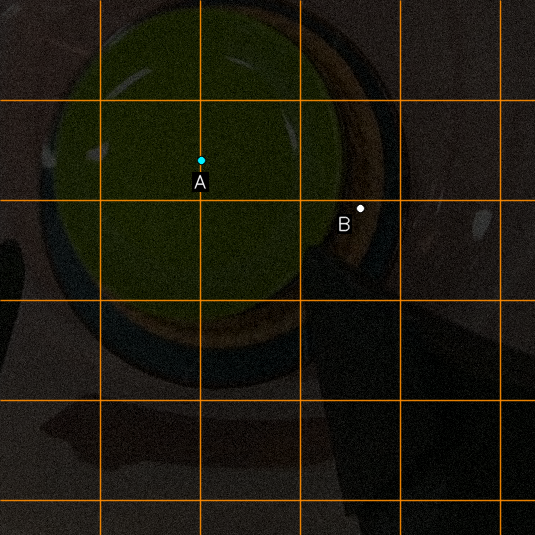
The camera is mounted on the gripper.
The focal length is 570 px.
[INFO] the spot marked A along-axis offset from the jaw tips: 115 millimeters.
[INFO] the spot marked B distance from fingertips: 143 millimeters.
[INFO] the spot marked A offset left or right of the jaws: Right by 14 millimeters.
